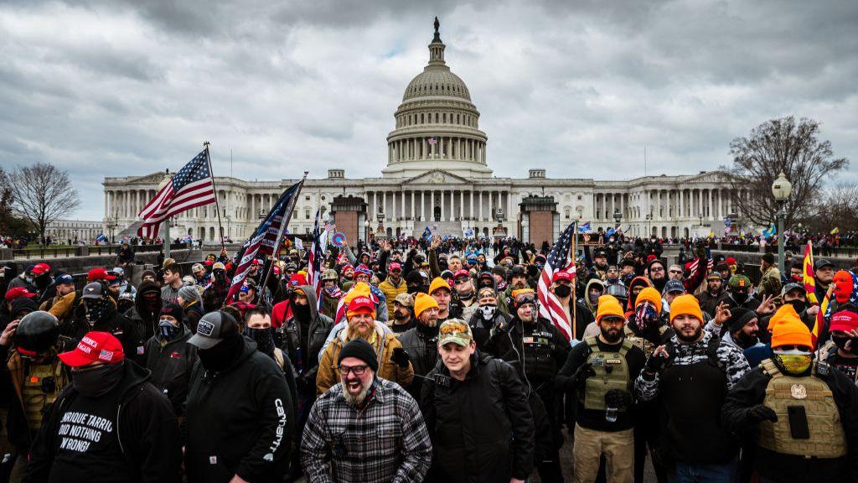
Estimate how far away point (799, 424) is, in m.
4.055
